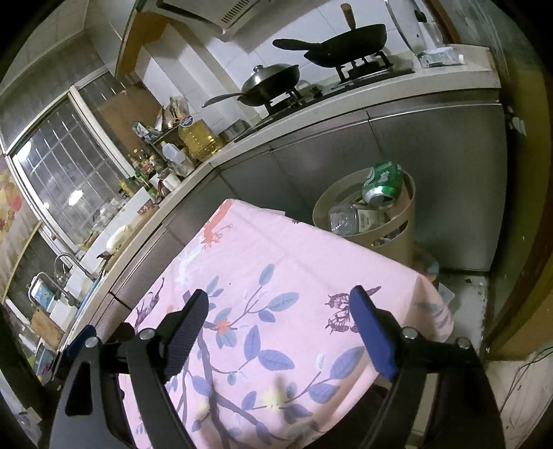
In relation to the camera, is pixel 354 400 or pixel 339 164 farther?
pixel 339 164

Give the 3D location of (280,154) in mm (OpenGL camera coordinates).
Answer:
(5, 286, -707)

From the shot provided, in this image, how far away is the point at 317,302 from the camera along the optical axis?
10.16 inches

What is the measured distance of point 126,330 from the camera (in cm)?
15.2

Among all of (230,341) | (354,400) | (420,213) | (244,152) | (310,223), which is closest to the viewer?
(354,400)

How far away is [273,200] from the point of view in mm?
932

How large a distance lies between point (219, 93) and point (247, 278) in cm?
126.5

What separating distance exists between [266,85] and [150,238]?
0.775 metres

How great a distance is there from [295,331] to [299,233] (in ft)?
0.540

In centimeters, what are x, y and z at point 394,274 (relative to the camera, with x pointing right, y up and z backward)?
(13.7, -4.5, -22.2)

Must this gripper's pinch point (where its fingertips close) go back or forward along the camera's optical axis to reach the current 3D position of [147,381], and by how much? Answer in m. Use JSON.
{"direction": "back", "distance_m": 0.080}

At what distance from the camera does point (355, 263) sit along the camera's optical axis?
0.861 feet

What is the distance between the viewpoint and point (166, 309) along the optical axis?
0.436m

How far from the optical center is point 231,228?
1.717ft

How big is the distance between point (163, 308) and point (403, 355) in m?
0.524

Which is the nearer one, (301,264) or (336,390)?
(336,390)

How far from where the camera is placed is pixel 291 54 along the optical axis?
79.4cm

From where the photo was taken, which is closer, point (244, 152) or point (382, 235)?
point (382, 235)

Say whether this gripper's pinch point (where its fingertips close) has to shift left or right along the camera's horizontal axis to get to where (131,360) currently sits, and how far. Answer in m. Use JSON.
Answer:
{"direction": "left", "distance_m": 0.058}

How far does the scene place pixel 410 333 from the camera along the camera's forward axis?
7.2cm

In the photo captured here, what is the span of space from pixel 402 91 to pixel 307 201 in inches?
21.66

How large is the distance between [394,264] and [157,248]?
871mm

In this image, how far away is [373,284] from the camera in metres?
0.231

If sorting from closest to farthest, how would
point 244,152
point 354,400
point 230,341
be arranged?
point 354,400 → point 230,341 → point 244,152

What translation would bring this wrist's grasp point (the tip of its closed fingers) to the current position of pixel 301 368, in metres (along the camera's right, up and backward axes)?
(0.024, -0.114, -0.078)

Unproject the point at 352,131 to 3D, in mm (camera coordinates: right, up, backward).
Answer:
(198, 282, -497)

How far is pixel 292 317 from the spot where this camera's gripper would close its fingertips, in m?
0.150
